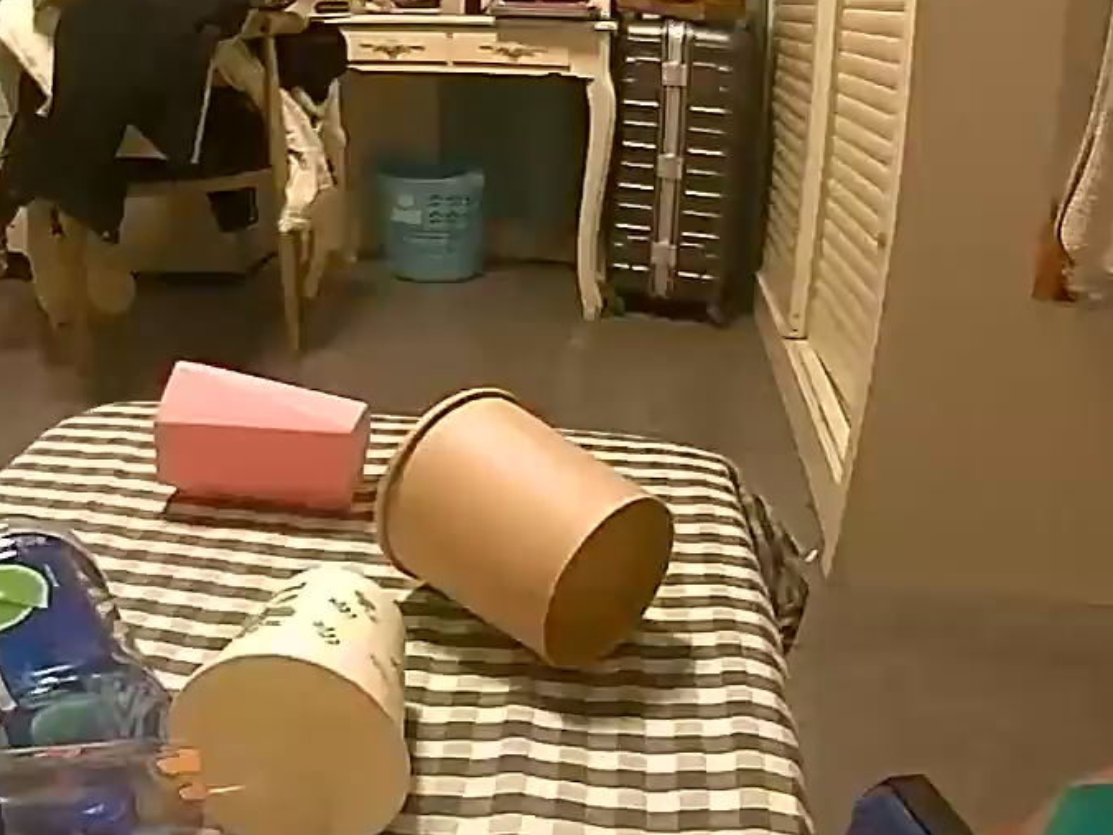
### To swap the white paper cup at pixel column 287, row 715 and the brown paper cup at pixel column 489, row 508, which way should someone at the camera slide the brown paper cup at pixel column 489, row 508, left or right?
Left.

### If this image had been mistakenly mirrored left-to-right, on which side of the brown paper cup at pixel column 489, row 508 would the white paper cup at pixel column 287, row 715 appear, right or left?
Right.

